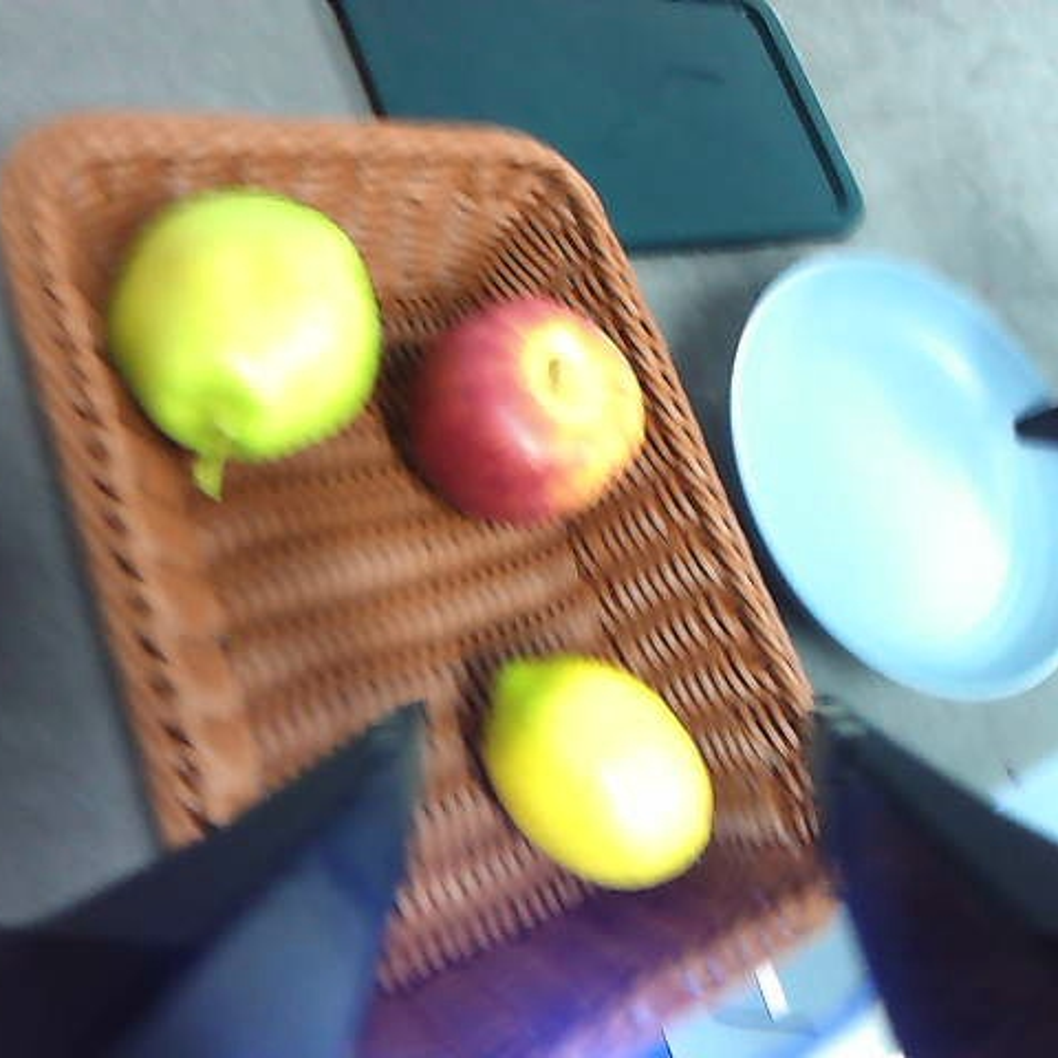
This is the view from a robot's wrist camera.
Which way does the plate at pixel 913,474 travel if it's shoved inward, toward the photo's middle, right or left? left
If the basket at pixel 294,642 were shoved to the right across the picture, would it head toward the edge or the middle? the middle
